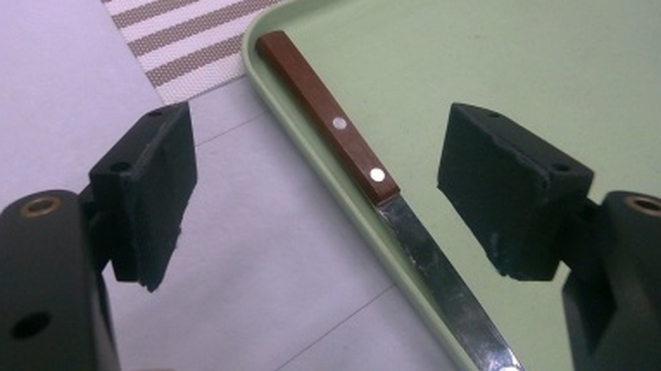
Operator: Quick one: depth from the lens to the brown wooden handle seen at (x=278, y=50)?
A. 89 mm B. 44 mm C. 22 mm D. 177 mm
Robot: D. 177 mm
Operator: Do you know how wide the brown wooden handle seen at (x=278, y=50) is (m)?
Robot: 0.013 m
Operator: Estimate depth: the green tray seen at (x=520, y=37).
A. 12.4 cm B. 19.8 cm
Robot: B. 19.8 cm
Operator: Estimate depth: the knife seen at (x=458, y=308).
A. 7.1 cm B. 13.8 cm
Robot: B. 13.8 cm
